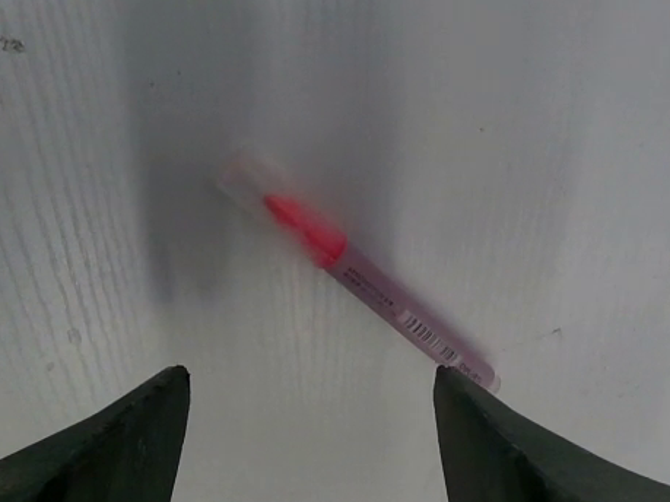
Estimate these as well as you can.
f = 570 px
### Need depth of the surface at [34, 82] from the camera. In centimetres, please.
around 14.0 cm

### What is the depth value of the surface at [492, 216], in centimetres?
around 17.7 cm

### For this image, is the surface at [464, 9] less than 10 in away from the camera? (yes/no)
yes

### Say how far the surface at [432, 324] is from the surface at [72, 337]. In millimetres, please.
around 111 mm

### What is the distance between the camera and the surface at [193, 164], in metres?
around 0.154 m

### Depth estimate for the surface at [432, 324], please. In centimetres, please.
around 18.4 cm

